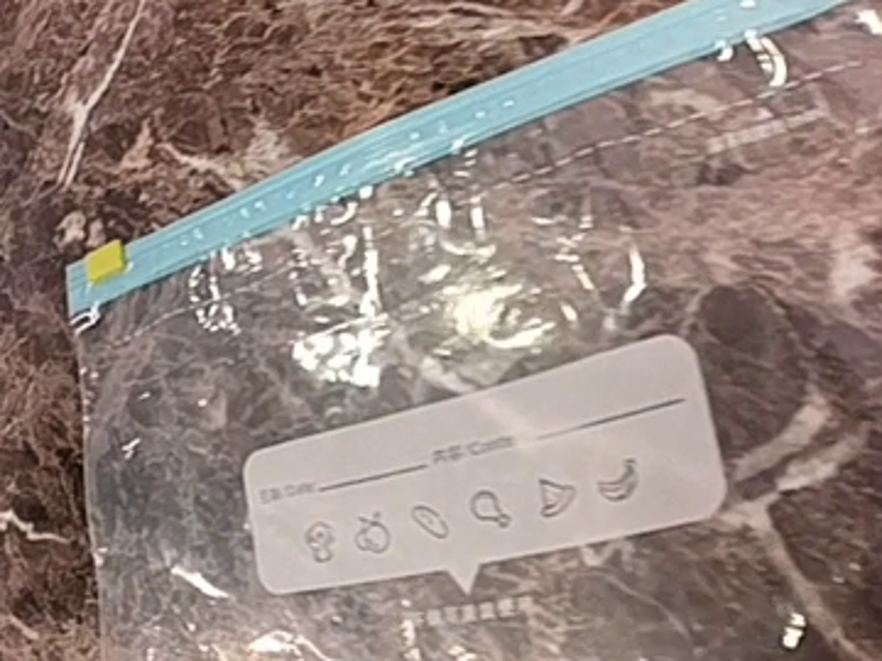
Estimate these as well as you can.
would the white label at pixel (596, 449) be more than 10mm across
yes
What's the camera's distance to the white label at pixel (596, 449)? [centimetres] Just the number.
15.7
